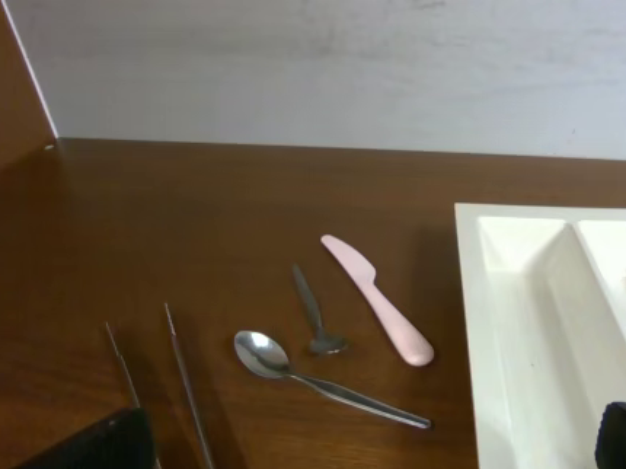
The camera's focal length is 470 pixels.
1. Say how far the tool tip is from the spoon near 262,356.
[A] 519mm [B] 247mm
B
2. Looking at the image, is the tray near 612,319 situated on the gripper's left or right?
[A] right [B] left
A
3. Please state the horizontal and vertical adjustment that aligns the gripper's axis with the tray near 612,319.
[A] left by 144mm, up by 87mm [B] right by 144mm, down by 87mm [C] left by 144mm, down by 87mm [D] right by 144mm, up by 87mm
B
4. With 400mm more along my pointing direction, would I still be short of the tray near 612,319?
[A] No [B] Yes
A
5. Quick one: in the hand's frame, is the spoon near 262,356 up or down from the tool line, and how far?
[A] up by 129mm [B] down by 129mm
B
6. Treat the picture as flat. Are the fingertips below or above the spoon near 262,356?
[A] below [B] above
A
